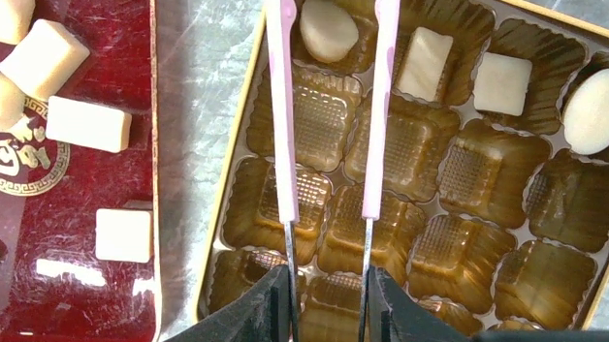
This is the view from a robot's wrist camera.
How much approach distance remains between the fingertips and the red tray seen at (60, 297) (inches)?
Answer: 1.6 inches.
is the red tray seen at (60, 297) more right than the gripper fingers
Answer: nope
